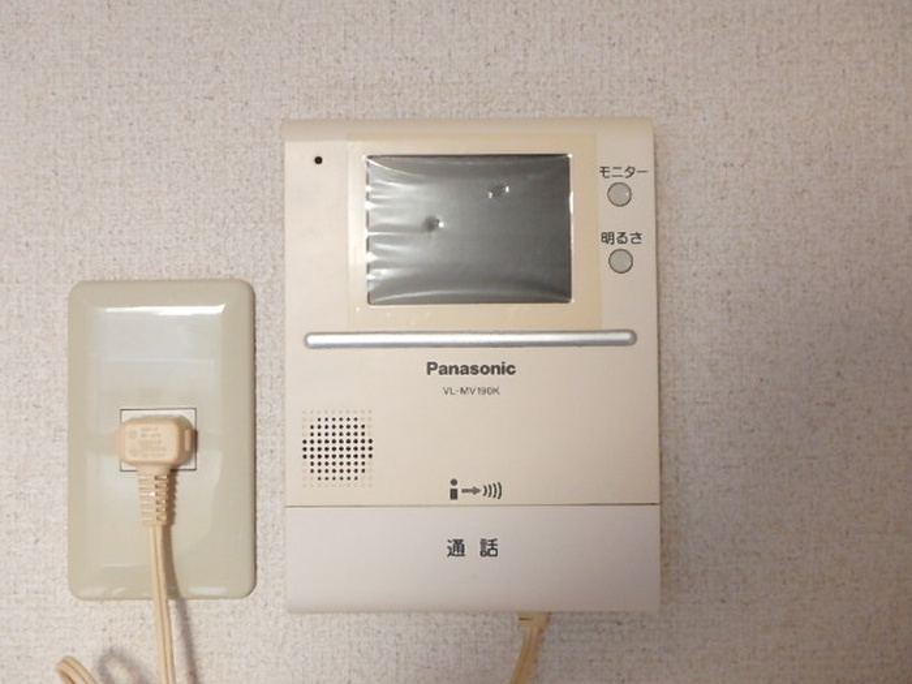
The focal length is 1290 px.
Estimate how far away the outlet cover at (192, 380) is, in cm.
48.1
